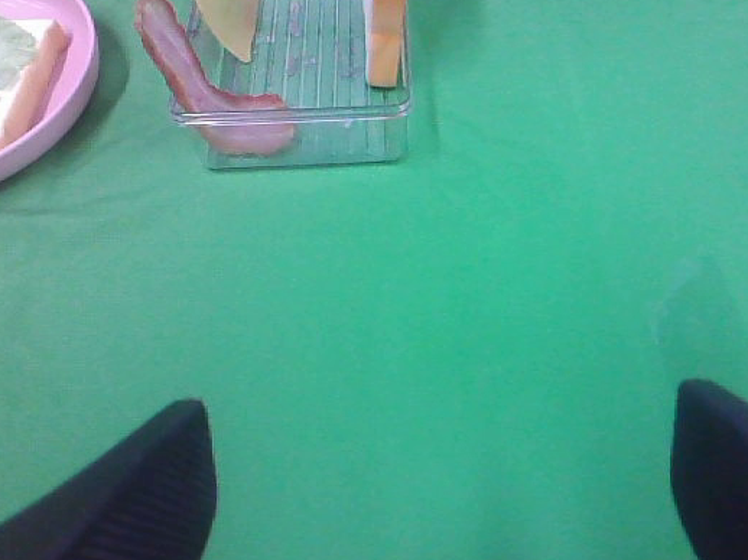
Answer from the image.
The pink-red bacon strip at [166, 44] lies ahead of the gripper tips, along the gripper axis, by 0.307 meters.
Depth aside, aligning with the pink-red bacon strip at [166, 44] needs a move of 0.136 meters to the left and 0.037 meters up.
Ignoring sideways offset, the bread slice at [9, 116] is ahead of the fingertips along the gripper's pointing direction by 0.336 meters.
